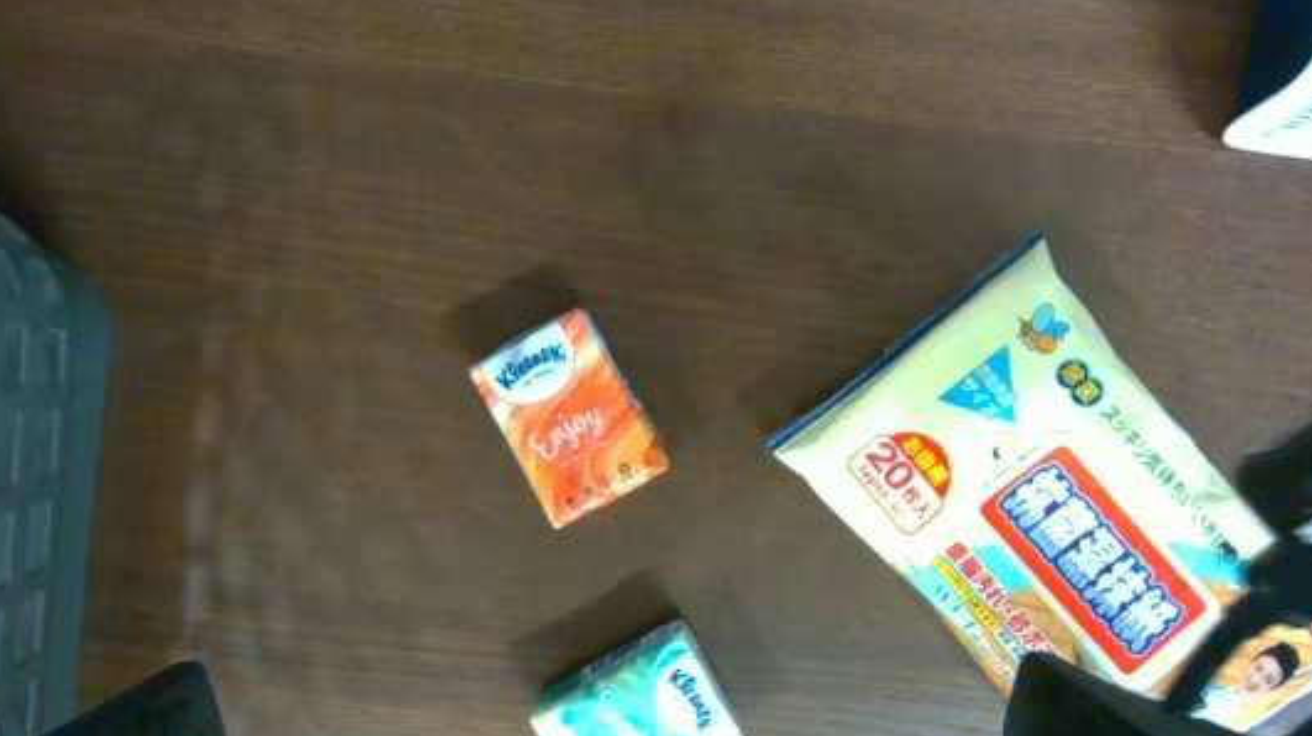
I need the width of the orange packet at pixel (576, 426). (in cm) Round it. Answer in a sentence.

Measured across, the orange packet at pixel (576, 426) comes to 5 centimeters.

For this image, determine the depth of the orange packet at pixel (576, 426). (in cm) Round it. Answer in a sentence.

The orange packet at pixel (576, 426) is at a depth of 32 centimeters.

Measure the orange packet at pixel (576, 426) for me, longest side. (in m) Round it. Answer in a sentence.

Tip to tip, the orange packet at pixel (576, 426) measures about 0.07 meters.

